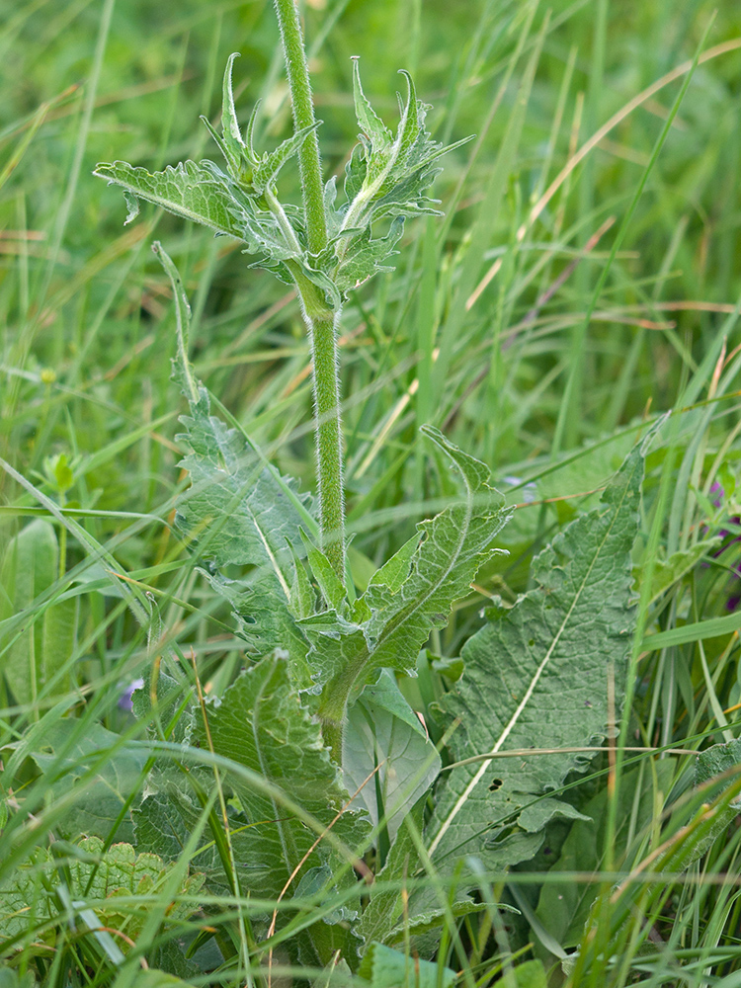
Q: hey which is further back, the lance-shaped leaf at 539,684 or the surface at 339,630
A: The lance-shaped leaf at 539,684
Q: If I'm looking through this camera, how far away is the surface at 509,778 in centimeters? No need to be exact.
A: 33 cm
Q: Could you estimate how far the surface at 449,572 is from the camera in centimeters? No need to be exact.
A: 30 cm
